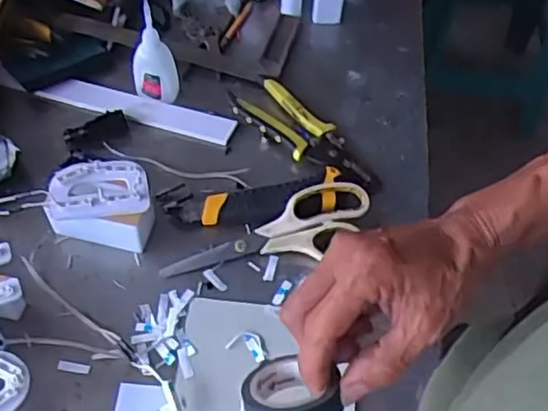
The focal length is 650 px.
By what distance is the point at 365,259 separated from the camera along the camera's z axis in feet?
1.157

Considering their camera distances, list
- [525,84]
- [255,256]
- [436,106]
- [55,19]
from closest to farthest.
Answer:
1. [255,256]
2. [55,19]
3. [436,106]
4. [525,84]

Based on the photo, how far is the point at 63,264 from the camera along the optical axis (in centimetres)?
56.1

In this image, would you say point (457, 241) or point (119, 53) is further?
point (119, 53)

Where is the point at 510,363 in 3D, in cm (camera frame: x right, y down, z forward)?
(12.2, 8.2, 33.5)

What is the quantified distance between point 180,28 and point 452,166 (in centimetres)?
113.2

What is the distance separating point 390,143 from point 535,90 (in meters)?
1.421

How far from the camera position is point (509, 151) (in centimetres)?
185.4

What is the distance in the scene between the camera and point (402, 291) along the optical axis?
1.176 feet

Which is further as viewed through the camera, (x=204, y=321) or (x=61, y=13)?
(x=61, y=13)

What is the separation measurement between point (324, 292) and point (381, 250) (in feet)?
0.130

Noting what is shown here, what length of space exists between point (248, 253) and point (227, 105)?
0.534 ft

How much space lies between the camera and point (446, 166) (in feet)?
5.577

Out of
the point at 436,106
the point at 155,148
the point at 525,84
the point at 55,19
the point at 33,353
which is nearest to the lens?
the point at 33,353

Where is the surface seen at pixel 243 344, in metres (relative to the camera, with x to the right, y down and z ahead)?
(-0.025, 0.111, 0.519)

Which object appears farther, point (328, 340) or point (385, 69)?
point (385, 69)

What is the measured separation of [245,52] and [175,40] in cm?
7.6

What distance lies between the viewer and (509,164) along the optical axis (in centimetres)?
181.5

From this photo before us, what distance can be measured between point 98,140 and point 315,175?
0.700ft

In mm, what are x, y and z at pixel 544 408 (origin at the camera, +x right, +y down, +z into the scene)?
(114, 85, 273)

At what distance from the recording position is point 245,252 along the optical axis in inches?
22.31

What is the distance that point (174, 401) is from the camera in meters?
0.481

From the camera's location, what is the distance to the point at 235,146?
2.122 feet
